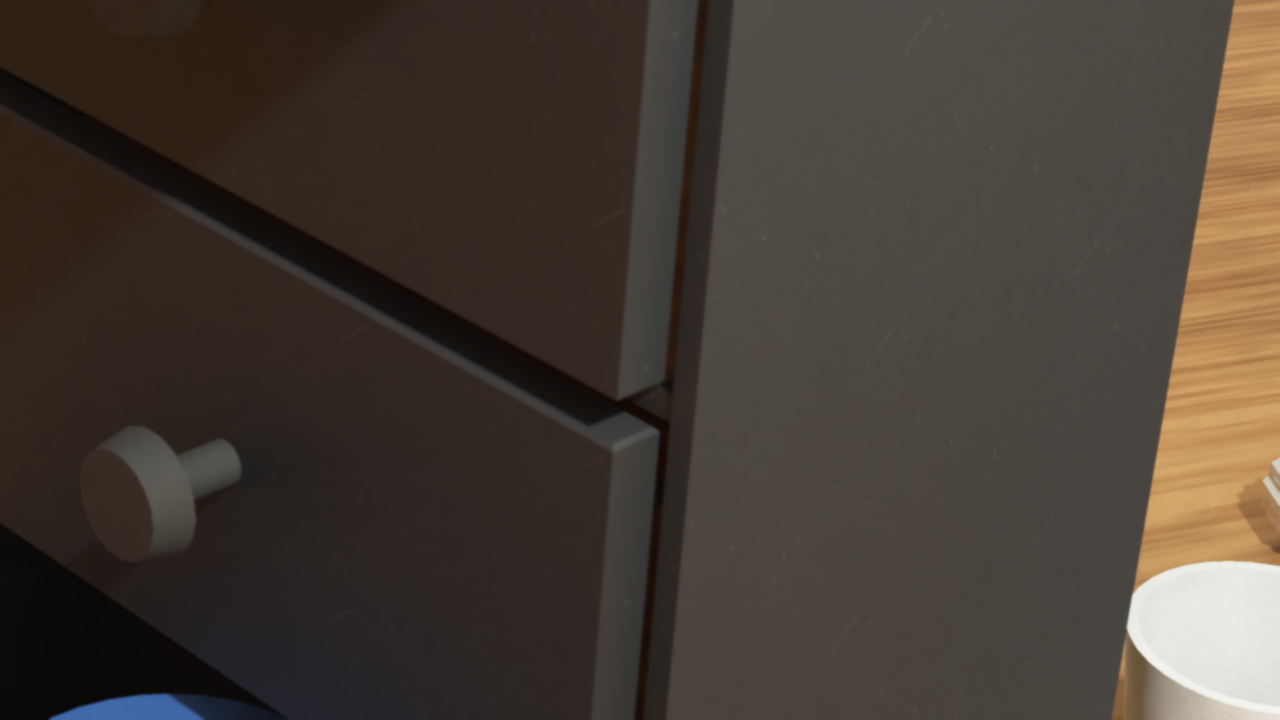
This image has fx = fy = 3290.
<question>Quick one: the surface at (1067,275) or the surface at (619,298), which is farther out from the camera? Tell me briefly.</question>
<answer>Farther: the surface at (1067,275)</answer>
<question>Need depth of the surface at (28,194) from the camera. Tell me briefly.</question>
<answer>Its depth is about 69.7 cm.</answer>
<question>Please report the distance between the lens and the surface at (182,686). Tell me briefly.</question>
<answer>I'd estimate 78.9 cm.</answer>
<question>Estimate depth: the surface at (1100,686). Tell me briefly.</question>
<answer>Looks like 73.9 cm.</answer>
